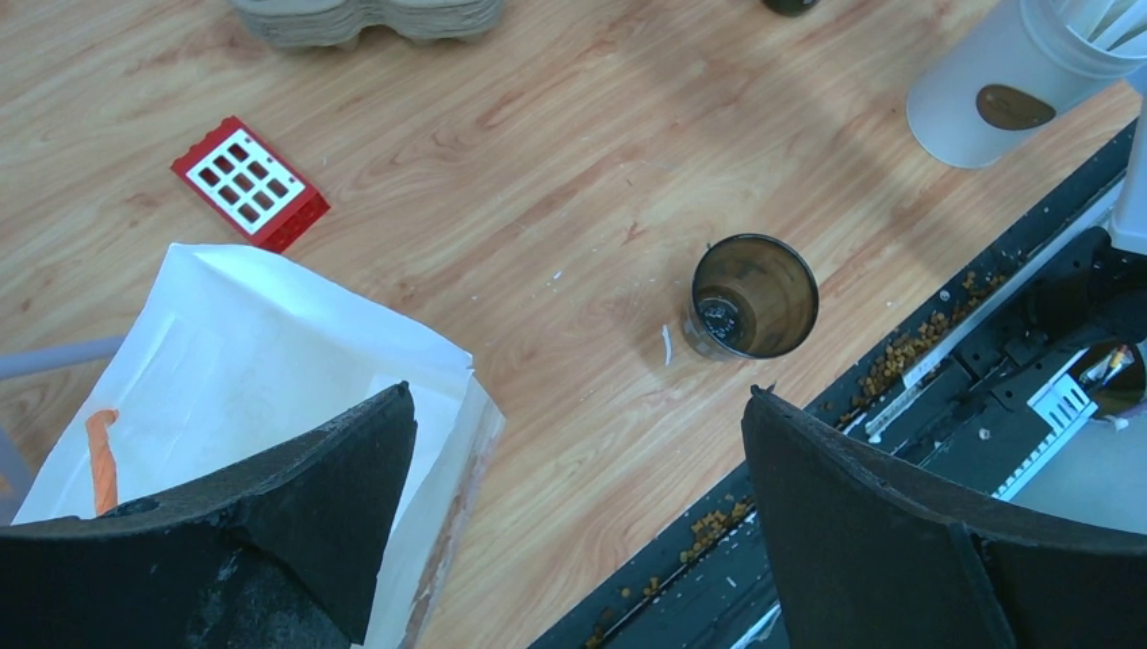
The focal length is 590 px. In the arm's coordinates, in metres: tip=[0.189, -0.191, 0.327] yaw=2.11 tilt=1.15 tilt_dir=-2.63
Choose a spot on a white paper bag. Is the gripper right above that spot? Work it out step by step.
White paper bag: at (256, 350)
Going straight down, the gripper lands at: (551, 456)
Error right in the image ≈ -0.114 m
Error up in the image ≈ 0.024 m
Image right, in the arm's axes = (cos(yaw), sin(yaw)) = (cos(2.11), sin(2.11)) = (-0.513, 0.858)
Image up, in the arm's axes = (-sin(yaw), cos(yaw)) = (-0.858, -0.513)
Move = error right · image right + error up · image up = -0.114 · (-0.513, 0.858) + 0.024 · (-0.858, -0.513) = (0.038, -0.110) m
Target = tip + move = (0.189, -0.191) + (0.038, -0.110) = (0.227, -0.301) m
Length of the move = √(0.038² + (-0.110)²) = 0.116 m
Lined up (within 0.02 m)? 0.116 ≥ 0.02, so no
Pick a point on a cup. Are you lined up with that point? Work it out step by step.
Cup: at (754, 296)
Going straight down, the gripper lands at: (551, 456)
Error right in the image ≈ 0.155 m
Error up in the image ≈ 0.124 m
Image right, in the arm's axes = (cos(yaw), sin(yaw)) = (cos(2.11), sin(2.11)) = (-0.513, 0.858)
Image up, in the arm's axes = (-sin(yaw), cos(yaw)) = (-0.858, -0.513)
Move = error right · image right + error up · image up = 0.155 · (-0.513, 0.858) + 0.124 · (-0.858, -0.513) = (-0.186, 0.069) m
Target = tip + move = (0.189, -0.191) + (-0.186, 0.069) = (0.003, -0.122) m
Length of the move = √((-0.186)² + 0.069²) = 0.198 m
Lined up (within 0.02 m)? 0.198 ≥ 0.02, so no
